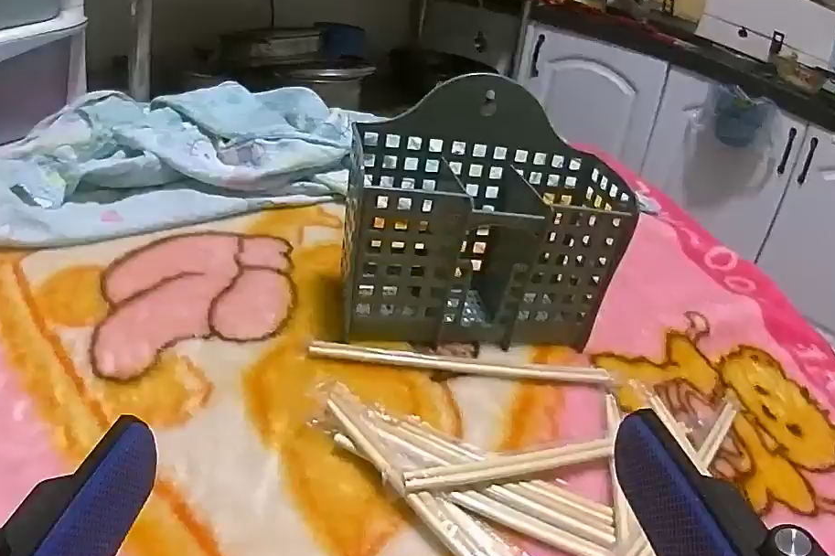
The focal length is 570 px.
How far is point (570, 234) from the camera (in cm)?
33.0
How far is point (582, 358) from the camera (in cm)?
37.2
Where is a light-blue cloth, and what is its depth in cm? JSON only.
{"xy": [111, 165], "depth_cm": 43.7}
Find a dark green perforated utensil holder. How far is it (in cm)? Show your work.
Location: (481, 228)
Opposite edges: (487, 342), (495, 74)
Apparent size = sqrt((495 - 487)**2 + (342 - 74)**2) = 268 px
Actual size ~ 17.6 cm
Depth = focal length * actual size / apparent size = 570 * 17.6 / 268 = 37.4 cm
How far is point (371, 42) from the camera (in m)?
1.56
